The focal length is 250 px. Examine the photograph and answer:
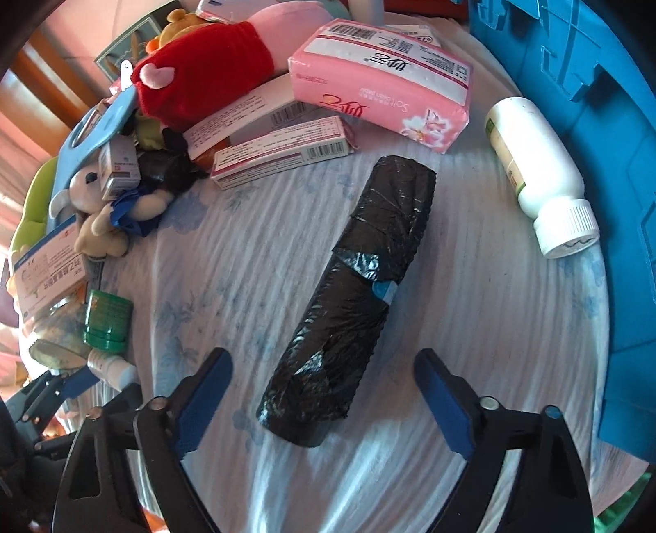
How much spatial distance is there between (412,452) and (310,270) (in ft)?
0.383

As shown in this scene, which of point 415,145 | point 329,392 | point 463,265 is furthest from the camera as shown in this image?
point 415,145

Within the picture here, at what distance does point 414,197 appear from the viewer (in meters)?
0.110

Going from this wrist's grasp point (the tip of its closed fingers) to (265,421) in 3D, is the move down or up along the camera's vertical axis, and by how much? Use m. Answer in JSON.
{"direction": "down", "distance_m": 0.025}

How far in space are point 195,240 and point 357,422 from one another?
15.8 cm

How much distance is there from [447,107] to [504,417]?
15.5cm

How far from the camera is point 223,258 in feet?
0.513

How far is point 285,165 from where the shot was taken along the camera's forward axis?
0.534 feet

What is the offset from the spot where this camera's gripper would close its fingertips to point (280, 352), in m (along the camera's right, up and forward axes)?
(-0.025, -0.004, 0.004)

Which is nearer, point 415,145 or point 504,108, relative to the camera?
point 504,108

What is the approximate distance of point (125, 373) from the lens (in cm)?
13.6

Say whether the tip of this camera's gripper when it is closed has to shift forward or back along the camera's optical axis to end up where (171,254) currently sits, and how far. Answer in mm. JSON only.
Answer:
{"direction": "forward", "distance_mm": 36}

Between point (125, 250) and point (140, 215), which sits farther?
point (125, 250)

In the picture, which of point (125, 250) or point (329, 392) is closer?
point (329, 392)

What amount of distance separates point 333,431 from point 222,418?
0.224 feet

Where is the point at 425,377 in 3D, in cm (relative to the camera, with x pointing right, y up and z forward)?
(4.3, -4.1, 9.4)

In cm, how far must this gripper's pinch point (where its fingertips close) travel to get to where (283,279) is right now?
4.6

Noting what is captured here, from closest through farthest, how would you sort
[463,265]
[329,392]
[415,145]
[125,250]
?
1. [329,392]
2. [463,265]
3. [415,145]
4. [125,250]

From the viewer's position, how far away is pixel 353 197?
0.150 meters

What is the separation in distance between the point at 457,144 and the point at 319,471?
0.230 metres

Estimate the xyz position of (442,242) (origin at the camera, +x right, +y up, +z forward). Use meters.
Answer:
(0.068, 0.021, 0.132)

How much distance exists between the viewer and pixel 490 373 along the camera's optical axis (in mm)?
108

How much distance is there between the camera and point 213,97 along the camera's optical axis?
152mm

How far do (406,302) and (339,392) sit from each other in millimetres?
60

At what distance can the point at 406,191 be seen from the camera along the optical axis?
11.0 centimetres

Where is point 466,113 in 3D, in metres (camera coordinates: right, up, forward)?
(0.084, 0.098, 0.107)

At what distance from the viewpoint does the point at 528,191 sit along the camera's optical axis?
0.337ft
